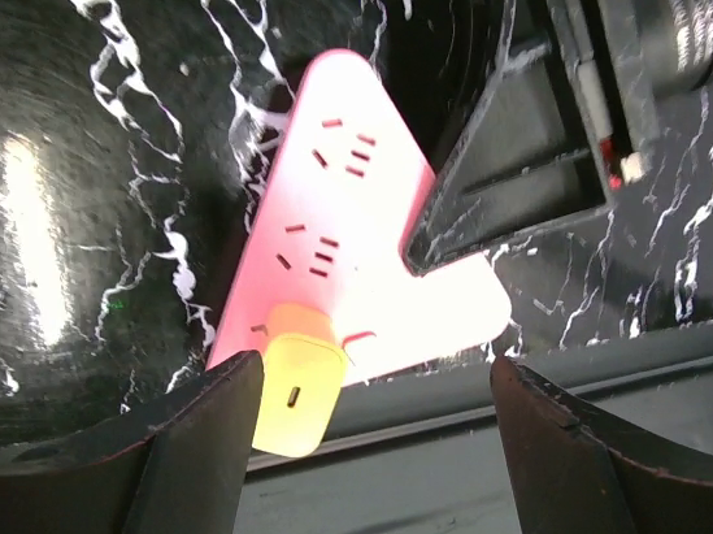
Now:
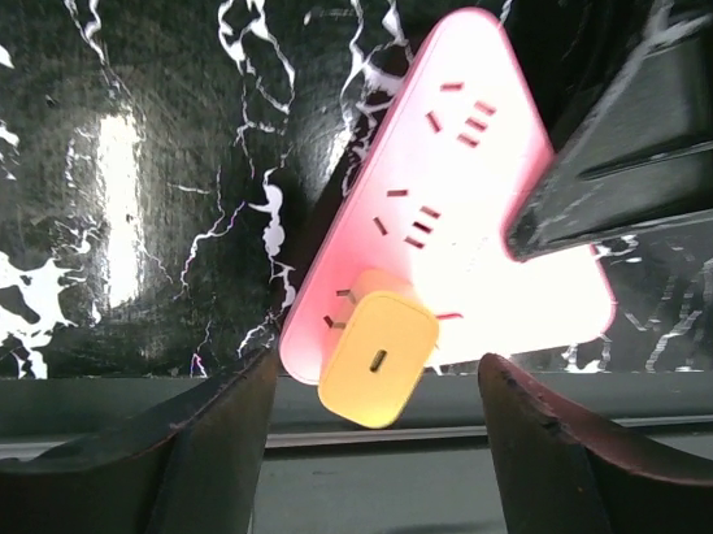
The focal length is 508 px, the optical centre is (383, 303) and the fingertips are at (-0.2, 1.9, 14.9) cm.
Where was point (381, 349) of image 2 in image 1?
[295, 385]
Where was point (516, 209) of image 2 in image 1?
[408, 229]
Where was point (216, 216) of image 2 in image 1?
[122, 269]
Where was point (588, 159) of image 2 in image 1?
[466, 177]
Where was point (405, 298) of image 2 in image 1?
[312, 332]
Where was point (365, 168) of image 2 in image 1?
[262, 206]
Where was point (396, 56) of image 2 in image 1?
[279, 93]
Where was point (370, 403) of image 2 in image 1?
[293, 435]
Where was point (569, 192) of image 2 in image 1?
[454, 209]
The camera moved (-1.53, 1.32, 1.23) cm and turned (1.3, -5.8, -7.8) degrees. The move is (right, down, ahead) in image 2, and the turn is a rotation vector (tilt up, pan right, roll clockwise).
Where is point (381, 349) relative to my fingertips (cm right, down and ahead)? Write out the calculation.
Same point in image 1: (295, 385)
Lens distortion: small
With the camera's turn undone = (295, 385) rotated by (-1.3, 5.8, 7.8) degrees = (336, 387)
Disparity in x = 336 − 381 = -45 px
Pixels from centre = 336 − 383 = -47 px
Depth = (focal length × move right − pixels from centre × move ahead) / disparity = (508 × (-1.53) − (-47) × 1.23) / (-45) = (-777.24 − (-57.81)) / (-45) = -719.43 / (-45) = 16.0 cm
Right of the camera = (x − centre x) × depth / focal length = (381 − 383) × 16.0 / 508 = -0.1 cm
Down from the camera = (y − centre y) × depth / focal length = (349 − 303) × 16.0 / 508 = 1.4 cm
Offset = (right, down, depth) − fingertips = (-0.1, 1.4, 16.0) − (-0.2, 1.9, 14.9) = (0.1, -0.5, 1.1) cm
Between the fingers? maybe
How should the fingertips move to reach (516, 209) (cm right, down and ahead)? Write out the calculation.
Same point in image 1: (408, 229)
Lens distortion: small
With the camera's turn undone = (408, 229) rotated by (-1.3, 5.8, 7.8) degrees = (469, 248)
Disparity in x = 469 − 516 = -47 px
Pixels from centre = 469 − 383 = 86 px
Depth = (focal length × move right − pixels from centre × move ahead) / disparity = (508 × (-1.53) − 86 × 1.23) / (-47) = (-777.24 − 105.78) / (-47) = -883.02 / (-47) = 18.8 cm
Right of the camera = (x − centre x) × depth / focal length = (516 − 383) × 18.8 / 508 = 4.9 cm
Down from the camera = (y − centre y) × depth / focal length = (209 − 303) × 18.8 / 508 = -3.5 cm
Offset = (right, down, depth) − fingertips = (4.9, -3.5, 18.8) − (-0.2, 1.9, 14.9) = (5.1, -5.4, 3.9) cm
Between the fingers? no
